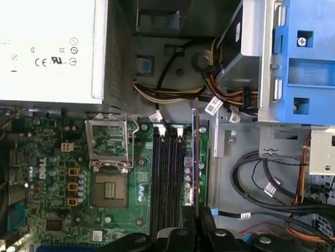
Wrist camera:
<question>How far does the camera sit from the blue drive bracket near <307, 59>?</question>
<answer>16.4 cm.</answer>
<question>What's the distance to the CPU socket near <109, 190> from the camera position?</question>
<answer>31.8 cm.</answer>
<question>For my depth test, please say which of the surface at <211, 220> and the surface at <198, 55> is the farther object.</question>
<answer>The surface at <198, 55>.</answer>
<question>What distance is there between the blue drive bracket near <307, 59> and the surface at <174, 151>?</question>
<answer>18.5 cm.</answer>
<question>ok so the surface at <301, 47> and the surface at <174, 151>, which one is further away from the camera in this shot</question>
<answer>The surface at <174, 151>.</answer>
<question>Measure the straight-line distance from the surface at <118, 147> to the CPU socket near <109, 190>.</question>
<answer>5.3 cm.</answer>
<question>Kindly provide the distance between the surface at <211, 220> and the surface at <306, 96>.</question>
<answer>10.0 cm.</answer>
